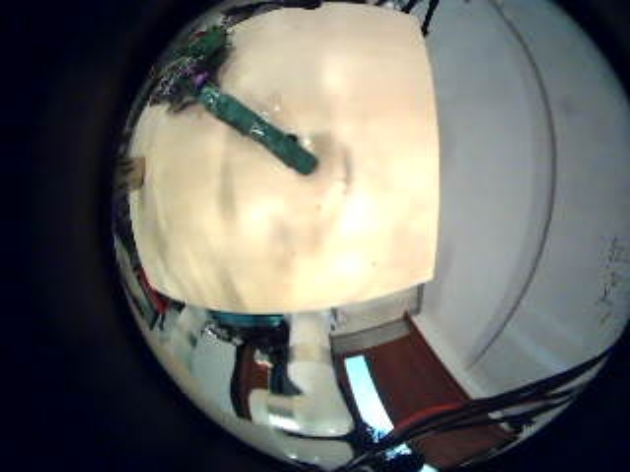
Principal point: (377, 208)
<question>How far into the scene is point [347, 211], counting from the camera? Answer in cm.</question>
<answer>26.5cm.</answer>
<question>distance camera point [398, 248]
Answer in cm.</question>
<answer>31.7cm.</answer>
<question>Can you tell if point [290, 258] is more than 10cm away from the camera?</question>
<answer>Yes.</answer>
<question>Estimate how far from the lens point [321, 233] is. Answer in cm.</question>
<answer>25.8cm.</answer>
